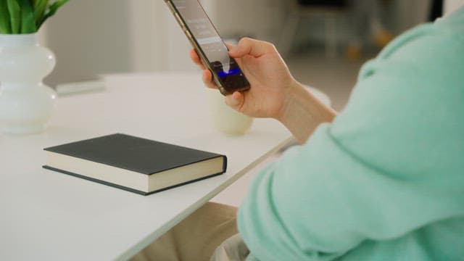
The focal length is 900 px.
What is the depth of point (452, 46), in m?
0.92
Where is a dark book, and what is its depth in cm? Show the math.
Location: (133, 163)
Opposite edges: (48, 157), (225, 169)
Span in the image = sqrt((225 - 48)^2 + (169 - 157)^2) = 177 px
Physical span ≈ 23.4 cm
Depth = focal length * physical span / span in the image = 900 * 23.4 / 177 = 119.0 cm
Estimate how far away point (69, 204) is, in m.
1.09
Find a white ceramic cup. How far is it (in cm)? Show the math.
Location: (227, 116)
Opposite edges: (208, 90), (244, 133)
Span in the image = sqrt((244 - 208)^2 + (133 - 90)^2) = 56 px
Physical span ≈ 9.1 cm
Depth = focal length * physical span / span in the image = 900 * 9.1 / 56 = 146.2 cm
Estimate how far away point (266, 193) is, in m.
0.98
